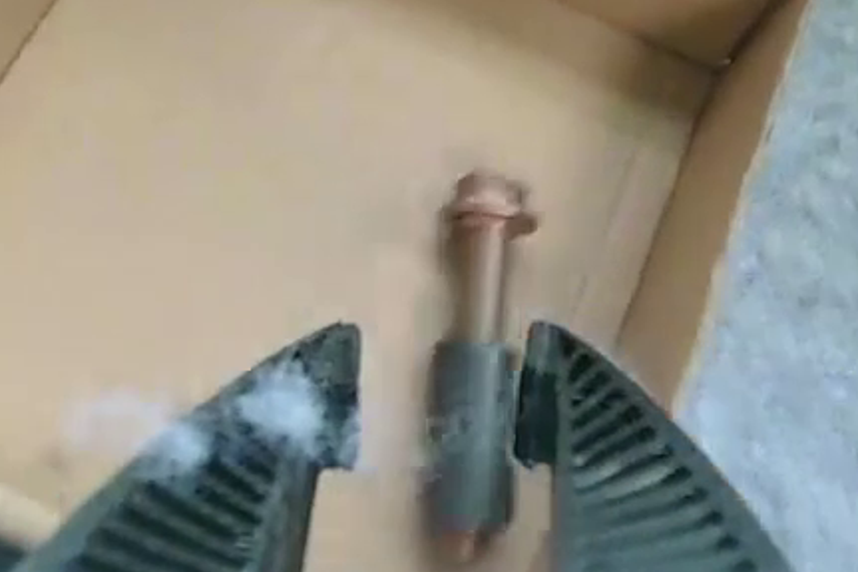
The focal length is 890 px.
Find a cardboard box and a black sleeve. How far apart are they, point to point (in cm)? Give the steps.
Cardboard box: pixel (14, 60), depth ≈ 20.3 cm
Black sleeve: pixel (470, 399), depth ≈ 17.8 cm
Gap in the image plane ≈ 12.4 cm
Depth gap = 20.3 - 17.8 = 2.5 cm
Straight-line distance = √(gap in the image plane² + depth gap²) = √(12.4² + 2.5²) = 12.6 cm
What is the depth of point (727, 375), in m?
0.193
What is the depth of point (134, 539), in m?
0.085
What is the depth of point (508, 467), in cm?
17.6
